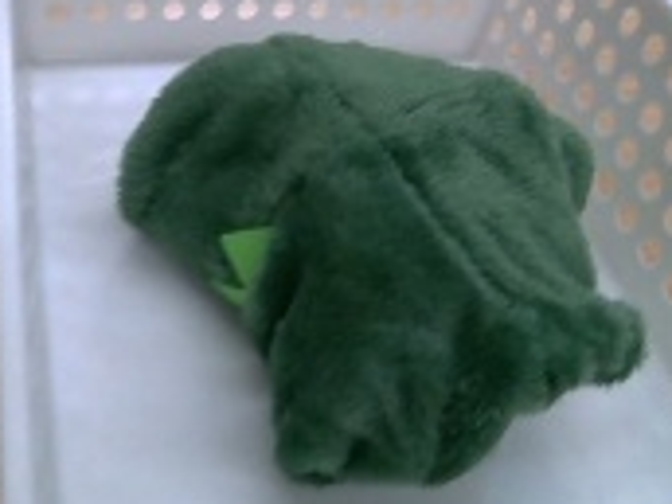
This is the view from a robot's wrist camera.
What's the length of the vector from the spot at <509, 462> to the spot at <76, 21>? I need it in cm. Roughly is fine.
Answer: 22 centimetres.
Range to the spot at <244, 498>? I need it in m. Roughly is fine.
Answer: 0.22 metres.
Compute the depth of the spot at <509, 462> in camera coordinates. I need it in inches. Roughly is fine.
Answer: 10 inches.
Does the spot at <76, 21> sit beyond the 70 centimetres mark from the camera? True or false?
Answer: False.
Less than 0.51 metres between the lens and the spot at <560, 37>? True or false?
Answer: True.
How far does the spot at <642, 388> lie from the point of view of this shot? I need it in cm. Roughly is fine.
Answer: 28 centimetres.
